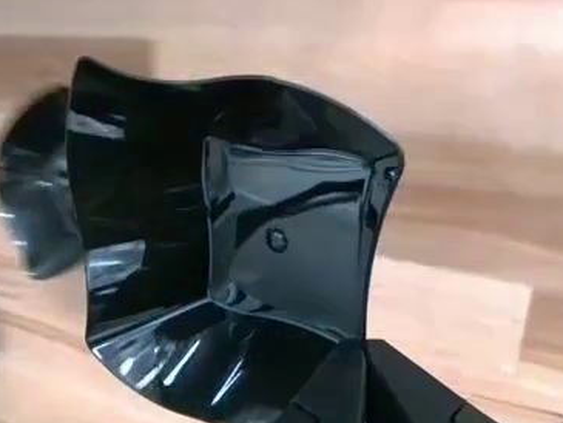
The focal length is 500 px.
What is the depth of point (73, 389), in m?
0.334
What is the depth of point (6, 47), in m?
0.295
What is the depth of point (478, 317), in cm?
21.1
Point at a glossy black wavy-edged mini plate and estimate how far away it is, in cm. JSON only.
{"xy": [31, 170], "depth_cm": 26.7}
